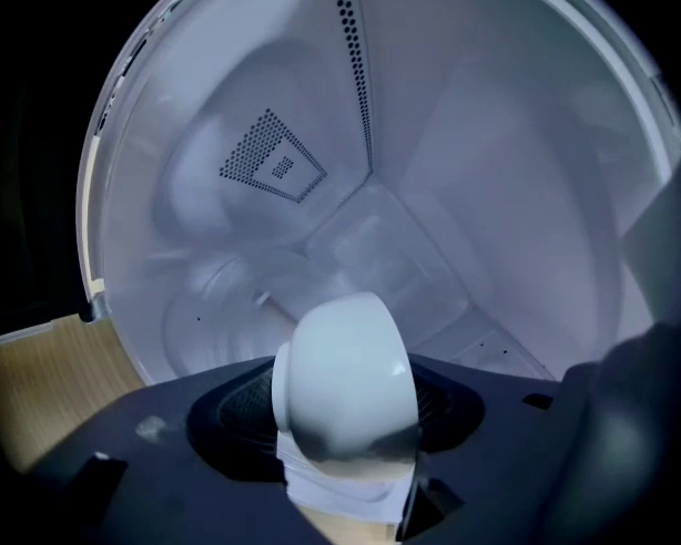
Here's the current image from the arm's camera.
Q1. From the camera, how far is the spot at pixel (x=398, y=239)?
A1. 0.240 metres

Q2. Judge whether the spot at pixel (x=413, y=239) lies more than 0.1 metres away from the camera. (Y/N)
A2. Y

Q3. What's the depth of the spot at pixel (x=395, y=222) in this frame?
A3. 0.235 metres

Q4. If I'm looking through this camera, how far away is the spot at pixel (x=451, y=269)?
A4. 0.224 metres

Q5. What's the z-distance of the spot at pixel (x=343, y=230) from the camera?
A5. 0.254 metres

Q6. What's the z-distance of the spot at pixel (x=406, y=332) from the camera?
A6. 0.267 metres

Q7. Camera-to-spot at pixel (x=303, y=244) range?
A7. 0.253 metres

